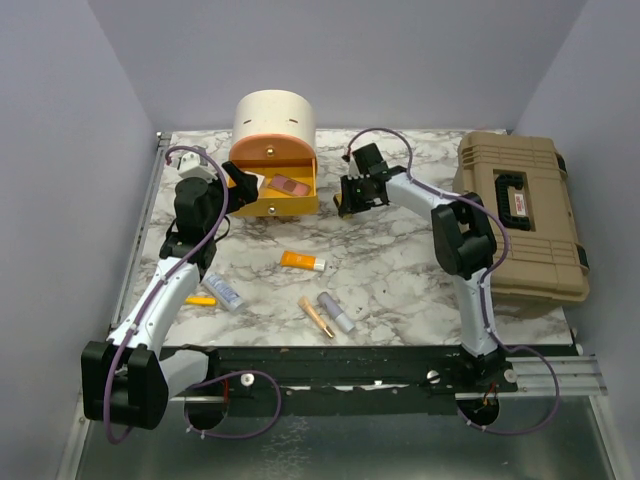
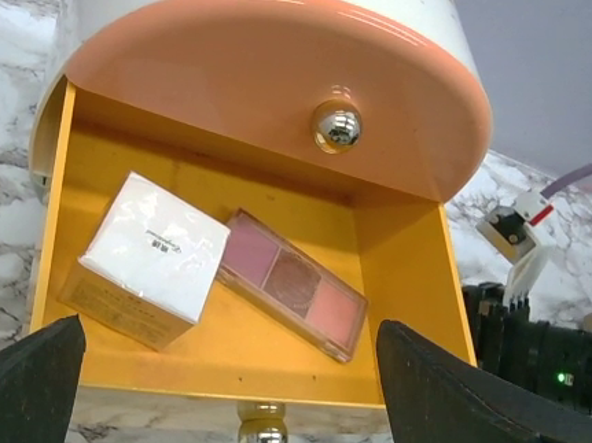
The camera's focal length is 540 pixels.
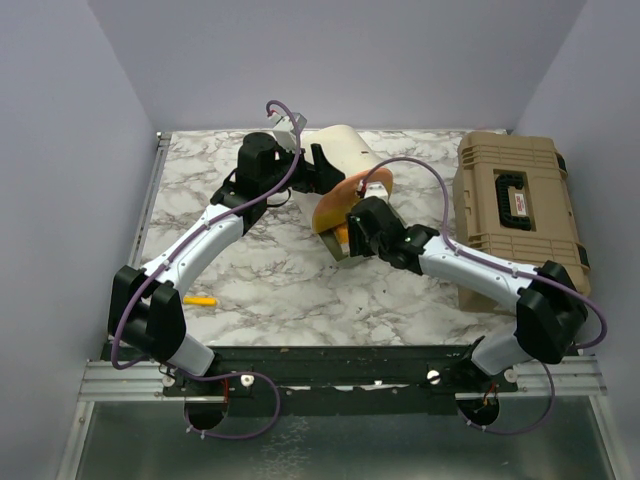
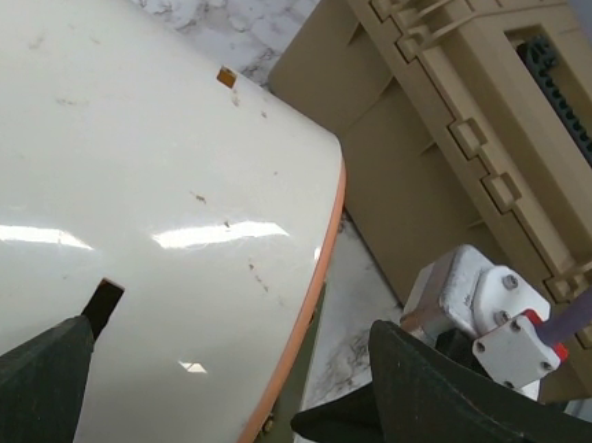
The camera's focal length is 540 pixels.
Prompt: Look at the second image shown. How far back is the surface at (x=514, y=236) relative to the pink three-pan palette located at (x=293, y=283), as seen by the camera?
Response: 2.7 inches.

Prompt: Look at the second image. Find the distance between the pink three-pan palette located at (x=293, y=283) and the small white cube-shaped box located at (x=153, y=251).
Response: 4.3 inches.

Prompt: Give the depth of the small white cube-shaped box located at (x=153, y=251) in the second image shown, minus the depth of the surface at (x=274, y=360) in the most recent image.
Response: 2.7 inches.

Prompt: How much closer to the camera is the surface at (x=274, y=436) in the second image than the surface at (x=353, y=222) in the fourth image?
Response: 13.9 inches.

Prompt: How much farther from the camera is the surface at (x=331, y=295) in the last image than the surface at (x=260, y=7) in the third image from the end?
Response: 12.3 inches.

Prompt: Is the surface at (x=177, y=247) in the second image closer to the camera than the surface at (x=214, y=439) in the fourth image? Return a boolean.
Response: False

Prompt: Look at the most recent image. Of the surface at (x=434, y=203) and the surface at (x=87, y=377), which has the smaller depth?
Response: The surface at (x=87, y=377).

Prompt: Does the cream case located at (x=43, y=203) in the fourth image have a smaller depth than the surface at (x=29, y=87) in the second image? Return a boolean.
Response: True

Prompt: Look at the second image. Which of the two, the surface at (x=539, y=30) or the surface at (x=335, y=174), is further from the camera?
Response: The surface at (x=539, y=30).

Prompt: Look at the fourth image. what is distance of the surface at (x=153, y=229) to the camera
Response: 6.3 inches.

